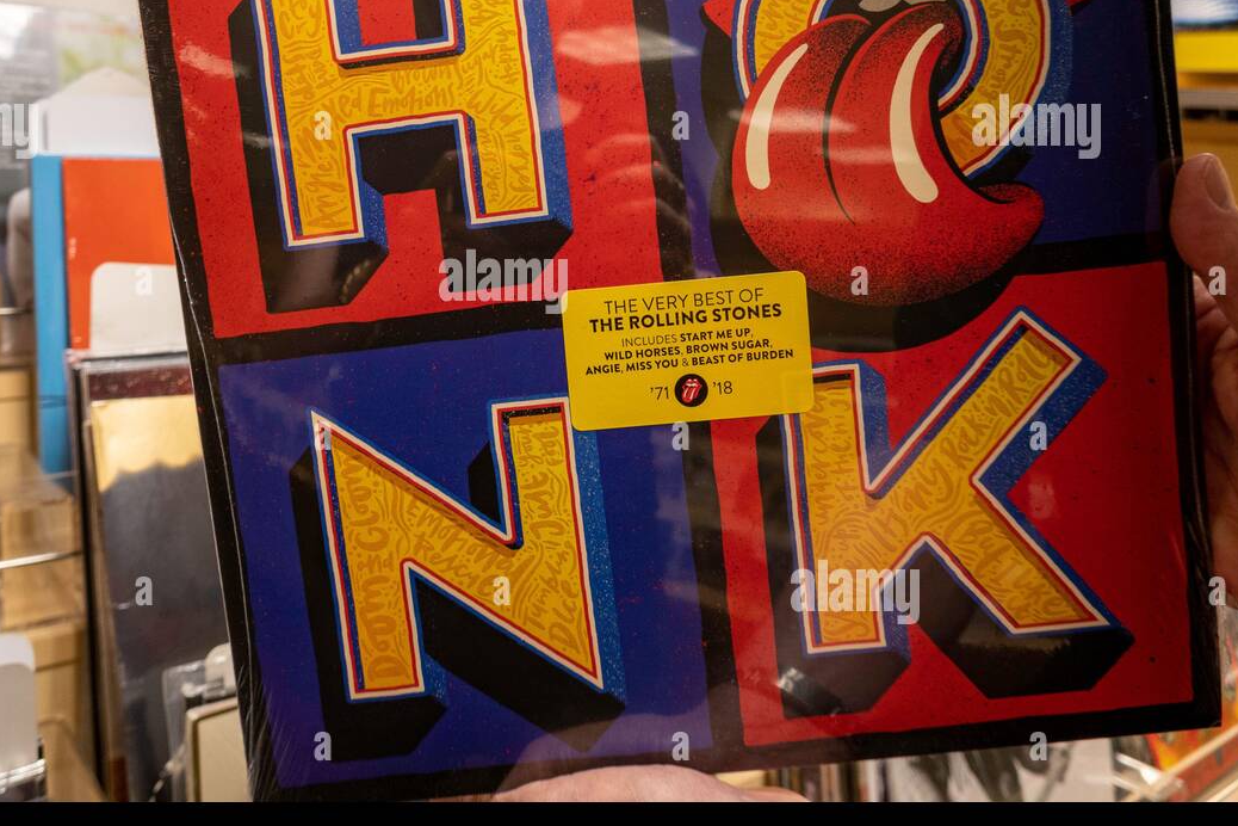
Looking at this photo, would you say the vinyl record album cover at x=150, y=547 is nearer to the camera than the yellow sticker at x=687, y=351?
No.
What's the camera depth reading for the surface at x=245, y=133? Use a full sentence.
The surface at x=245, y=133 lies at roughly 39.2 centimeters from the camera.
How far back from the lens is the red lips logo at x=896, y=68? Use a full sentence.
The red lips logo at x=896, y=68 is at a depth of 39.3 centimeters.
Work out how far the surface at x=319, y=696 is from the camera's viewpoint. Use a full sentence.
The camera is separated from the surface at x=319, y=696 by 40.0 centimeters.
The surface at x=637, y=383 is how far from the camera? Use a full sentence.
The camera sees the surface at x=637, y=383 at a depth of 39.6 centimeters.
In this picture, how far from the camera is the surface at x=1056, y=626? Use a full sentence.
Judging by eye, the surface at x=1056, y=626 is 40.2 centimeters from the camera.
